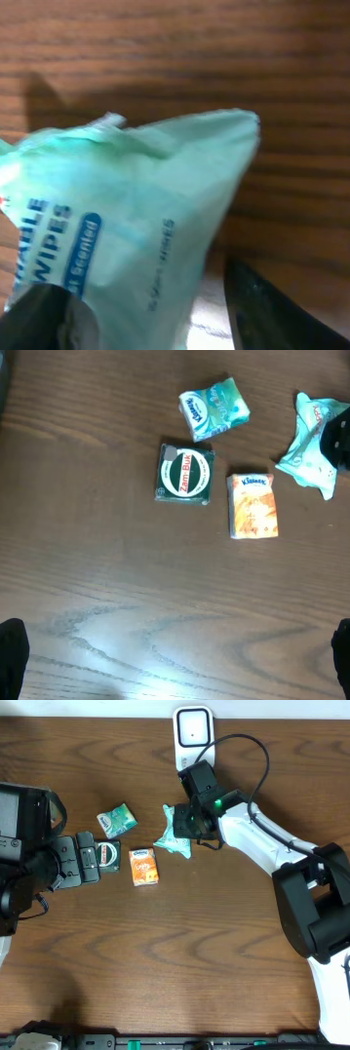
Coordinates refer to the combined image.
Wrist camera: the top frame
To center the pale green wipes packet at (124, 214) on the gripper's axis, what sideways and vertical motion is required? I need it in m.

left by 0.004 and up by 0.032

